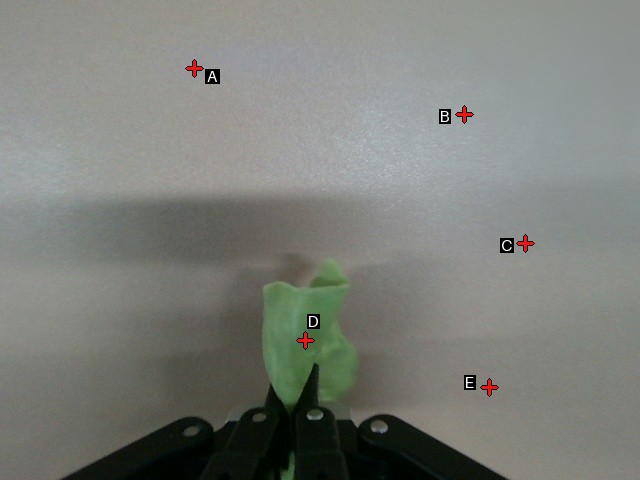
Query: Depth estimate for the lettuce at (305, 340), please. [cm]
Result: 14.4
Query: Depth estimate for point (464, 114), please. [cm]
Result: 16.6
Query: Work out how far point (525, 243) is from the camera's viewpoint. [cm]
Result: 17.3
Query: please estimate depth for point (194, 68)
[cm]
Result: 16.3
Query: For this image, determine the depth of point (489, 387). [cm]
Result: 18.3
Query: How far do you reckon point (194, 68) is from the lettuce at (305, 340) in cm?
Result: 12.2
